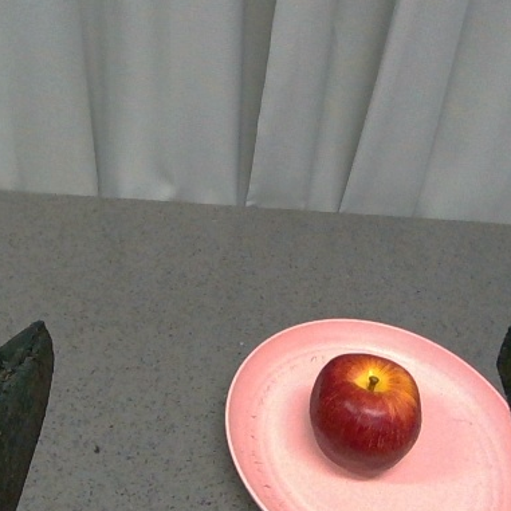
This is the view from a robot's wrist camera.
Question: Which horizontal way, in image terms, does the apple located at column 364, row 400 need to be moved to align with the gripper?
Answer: Left.

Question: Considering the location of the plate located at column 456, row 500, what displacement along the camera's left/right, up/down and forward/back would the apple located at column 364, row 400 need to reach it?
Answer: Right 69 millimeters / down 75 millimeters / forward 13 millimeters.

